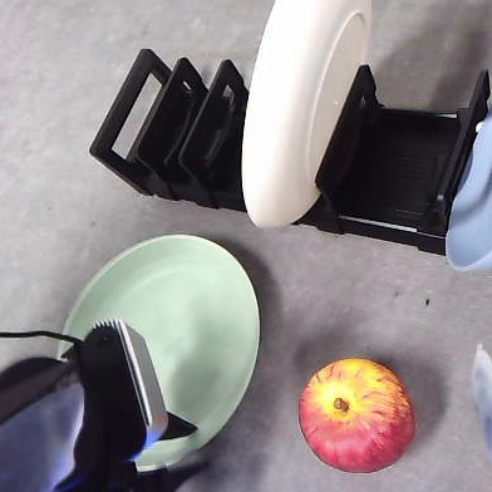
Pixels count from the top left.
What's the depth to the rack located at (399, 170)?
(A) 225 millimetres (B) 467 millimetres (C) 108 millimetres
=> B
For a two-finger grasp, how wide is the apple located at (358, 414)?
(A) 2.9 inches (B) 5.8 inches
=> A
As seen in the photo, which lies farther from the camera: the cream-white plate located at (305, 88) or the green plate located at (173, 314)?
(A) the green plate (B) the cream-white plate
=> A
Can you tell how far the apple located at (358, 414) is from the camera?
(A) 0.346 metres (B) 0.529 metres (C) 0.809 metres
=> A
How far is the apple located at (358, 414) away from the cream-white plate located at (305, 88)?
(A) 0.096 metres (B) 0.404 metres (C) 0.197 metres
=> C
